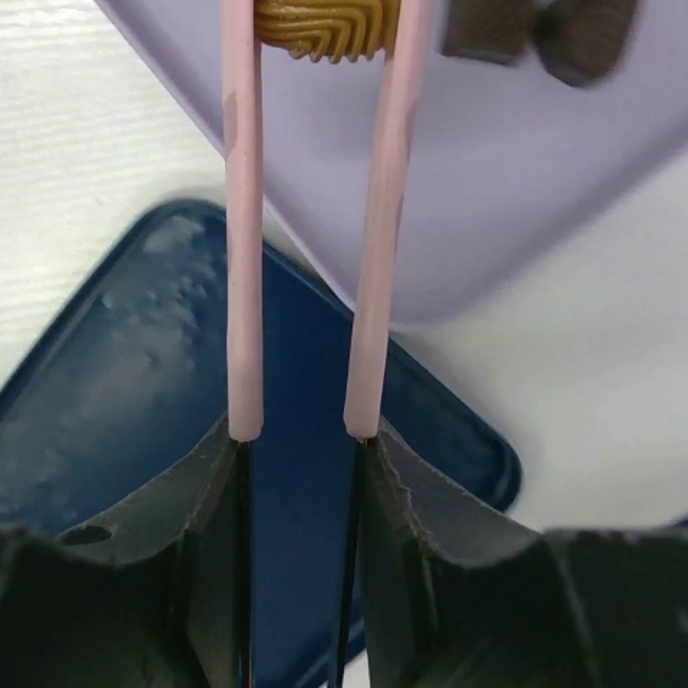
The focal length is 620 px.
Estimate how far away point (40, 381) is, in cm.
23.4
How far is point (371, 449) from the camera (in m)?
0.112
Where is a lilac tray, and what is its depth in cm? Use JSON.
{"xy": [533, 149], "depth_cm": 21.3}
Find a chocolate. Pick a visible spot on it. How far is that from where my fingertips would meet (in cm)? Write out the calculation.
Where the fingertips would meet: at (302, 416), depth ≈ 15.0 cm
Chocolate: at (584, 27), depth ≈ 18.6 cm
Forward = object depth - fingertip depth = 18.6 - 15.0 = 3.6 cm
Right of the fingertips ≈ 8.5 cm
Down from the fingertips ≈ -11.3 cm
Total distance = √(forward² + right² + down²) = √(3.6² + 8.5² + (-11.3)²) = 14.6 cm
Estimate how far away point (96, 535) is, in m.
0.072
